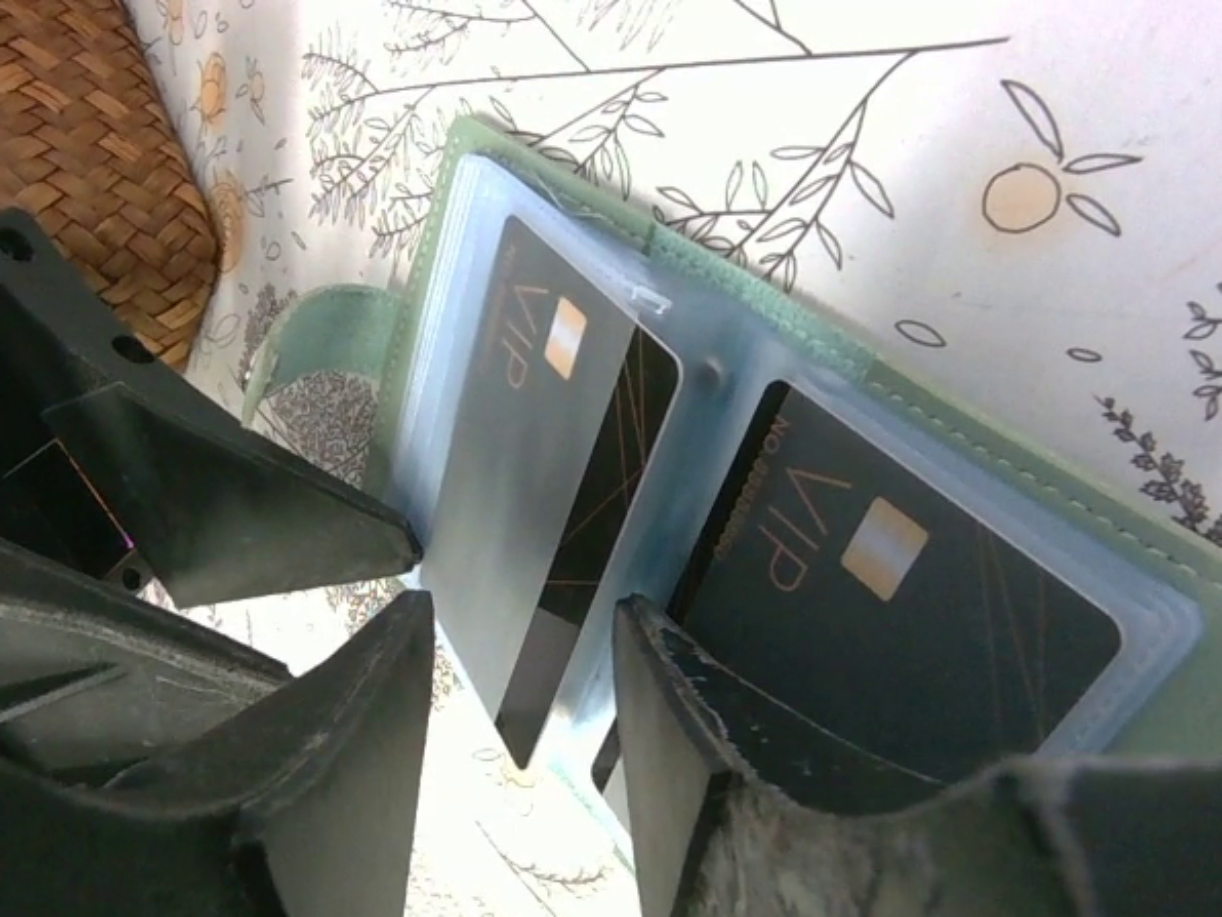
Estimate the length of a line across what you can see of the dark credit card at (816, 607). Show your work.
Actual size ≈ 5.0 cm
Opposite edges: (705, 528), (1019, 752)
Size in the image = √((1019 - 705)² + (752 - 528)²) = 386 px
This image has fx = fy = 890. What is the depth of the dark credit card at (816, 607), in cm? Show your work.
Distance from the camera = focal length · actual size / size in the image = 890 · 5.0 / 386 = 11.5 cm
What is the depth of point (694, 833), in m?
0.08
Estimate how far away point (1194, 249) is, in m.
0.09
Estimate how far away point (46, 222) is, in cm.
23.6
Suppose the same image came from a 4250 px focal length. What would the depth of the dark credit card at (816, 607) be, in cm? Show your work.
Distance from the camera = focal length · actual size / size in the image = 4250 · 5.0 / 386 = 55.1 cm
